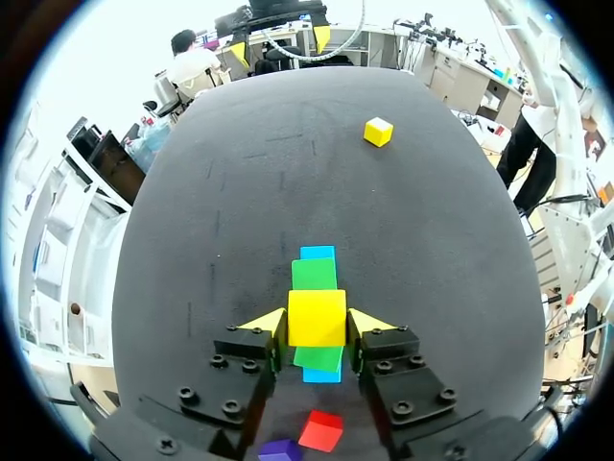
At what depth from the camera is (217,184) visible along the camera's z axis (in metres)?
0.260

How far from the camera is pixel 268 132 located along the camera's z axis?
0.997ft

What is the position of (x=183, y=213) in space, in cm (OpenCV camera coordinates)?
(-18.9, -3.0, 24.3)

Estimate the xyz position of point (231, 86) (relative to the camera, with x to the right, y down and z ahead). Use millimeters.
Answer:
(-246, -430, 433)

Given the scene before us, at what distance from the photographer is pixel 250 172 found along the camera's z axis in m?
0.264

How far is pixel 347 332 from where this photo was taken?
103 mm

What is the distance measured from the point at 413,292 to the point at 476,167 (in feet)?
0.857

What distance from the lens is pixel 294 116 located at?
320 mm

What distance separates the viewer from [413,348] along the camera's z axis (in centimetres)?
6.7

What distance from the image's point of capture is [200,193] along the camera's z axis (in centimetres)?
25.6

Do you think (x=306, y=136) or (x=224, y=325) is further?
(x=306, y=136)

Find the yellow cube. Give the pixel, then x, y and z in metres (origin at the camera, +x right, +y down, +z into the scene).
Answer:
(317, 311), at (0.000, 0.043, 0.108)

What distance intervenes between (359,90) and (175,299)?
1.669ft

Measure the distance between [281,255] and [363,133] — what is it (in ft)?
0.749

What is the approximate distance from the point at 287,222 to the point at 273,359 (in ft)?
0.545

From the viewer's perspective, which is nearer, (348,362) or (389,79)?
(348,362)

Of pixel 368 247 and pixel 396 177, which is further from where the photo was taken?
pixel 396 177

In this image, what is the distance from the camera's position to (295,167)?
262 millimetres
